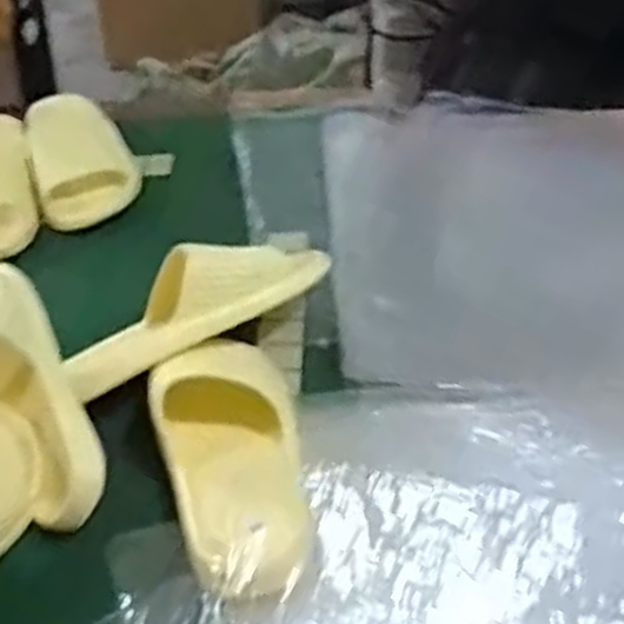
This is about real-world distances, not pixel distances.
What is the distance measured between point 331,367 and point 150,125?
40.2 cm

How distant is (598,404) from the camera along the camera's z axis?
729mm

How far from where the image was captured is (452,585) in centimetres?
50.1

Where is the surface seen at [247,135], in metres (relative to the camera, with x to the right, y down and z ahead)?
(-0.069, -0.182, 0.992)

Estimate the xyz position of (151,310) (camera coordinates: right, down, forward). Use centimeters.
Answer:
(-13.3, -0.1, 76.3)

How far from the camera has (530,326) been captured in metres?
0.77

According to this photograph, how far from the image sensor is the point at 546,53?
1168mm

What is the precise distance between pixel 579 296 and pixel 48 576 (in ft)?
1.55

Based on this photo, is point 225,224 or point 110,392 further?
point 225,224

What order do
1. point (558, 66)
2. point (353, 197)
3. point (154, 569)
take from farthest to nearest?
point (558, 66), point (353, 197), point (154, 569)

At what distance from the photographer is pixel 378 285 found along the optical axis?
2.619ft

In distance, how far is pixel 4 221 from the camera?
879mm

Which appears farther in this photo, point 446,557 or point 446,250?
point 446,250

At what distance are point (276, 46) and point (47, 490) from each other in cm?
155.3

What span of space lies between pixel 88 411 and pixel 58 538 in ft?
0.34

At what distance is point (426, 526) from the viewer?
20.47 inches

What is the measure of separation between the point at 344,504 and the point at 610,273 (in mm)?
379

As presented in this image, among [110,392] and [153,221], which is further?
[153,221]

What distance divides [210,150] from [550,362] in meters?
0.43

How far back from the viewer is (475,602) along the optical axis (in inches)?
19.52

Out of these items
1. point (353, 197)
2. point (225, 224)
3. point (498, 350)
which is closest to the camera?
point (498, 350)

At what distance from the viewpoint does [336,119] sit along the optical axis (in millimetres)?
991

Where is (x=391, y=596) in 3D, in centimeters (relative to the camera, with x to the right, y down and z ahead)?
(4.2, 15.2, 49.6)
